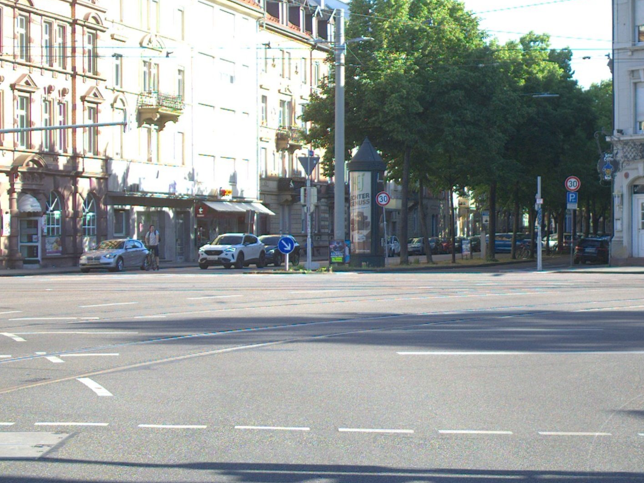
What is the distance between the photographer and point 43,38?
2742 inches

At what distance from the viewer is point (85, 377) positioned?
1416 cm

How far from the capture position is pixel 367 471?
916cm

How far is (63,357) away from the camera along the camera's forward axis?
16.2 metres

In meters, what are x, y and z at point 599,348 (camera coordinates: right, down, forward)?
(3.19, 1.22, 17.87)

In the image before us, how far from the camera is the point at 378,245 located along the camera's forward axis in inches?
2561

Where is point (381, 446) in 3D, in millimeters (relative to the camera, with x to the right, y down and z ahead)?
(392, 1331, 10191)

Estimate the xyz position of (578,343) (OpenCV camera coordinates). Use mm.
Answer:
(3045, 1204, 18466)

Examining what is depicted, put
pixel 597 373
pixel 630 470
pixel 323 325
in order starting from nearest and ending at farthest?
pixel 630 470 → pixel 597 373 → pixel 323 325

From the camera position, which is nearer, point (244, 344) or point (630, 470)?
point (630, 470)

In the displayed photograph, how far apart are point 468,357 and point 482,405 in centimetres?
422

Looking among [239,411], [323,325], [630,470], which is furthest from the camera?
[323,325]

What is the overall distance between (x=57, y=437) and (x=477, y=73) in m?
59.6

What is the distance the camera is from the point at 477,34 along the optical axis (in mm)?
69516

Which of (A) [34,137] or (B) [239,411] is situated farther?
(A) [34,137]

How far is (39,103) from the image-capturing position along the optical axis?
6964 cm

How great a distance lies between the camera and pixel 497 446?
1034 centimetres

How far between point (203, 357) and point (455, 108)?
53748mm

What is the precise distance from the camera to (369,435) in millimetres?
10725

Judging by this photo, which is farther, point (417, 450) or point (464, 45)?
point (464, 45)

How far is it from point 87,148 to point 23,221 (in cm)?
720

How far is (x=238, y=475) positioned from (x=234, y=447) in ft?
3.50

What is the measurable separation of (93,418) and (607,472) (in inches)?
155
